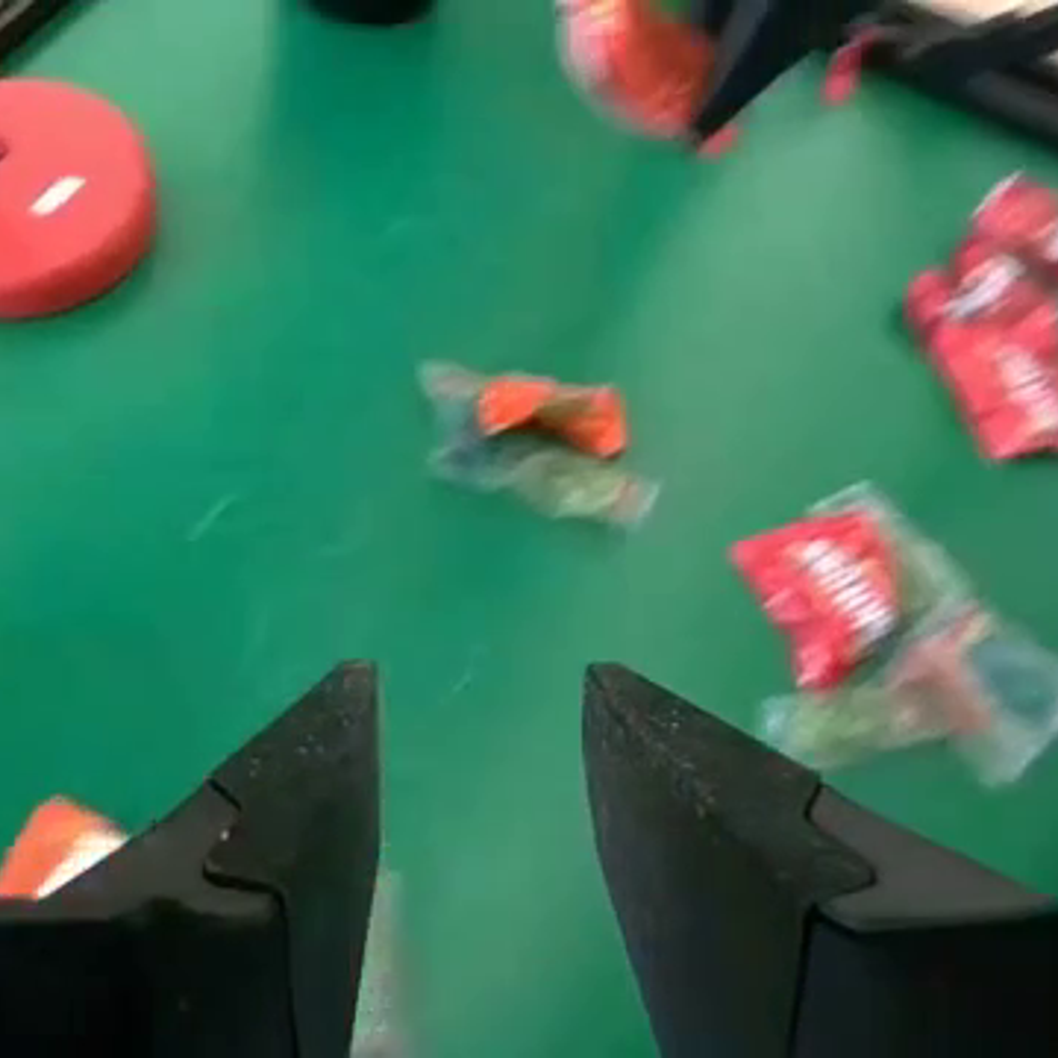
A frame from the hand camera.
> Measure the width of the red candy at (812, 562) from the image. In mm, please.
62 mm
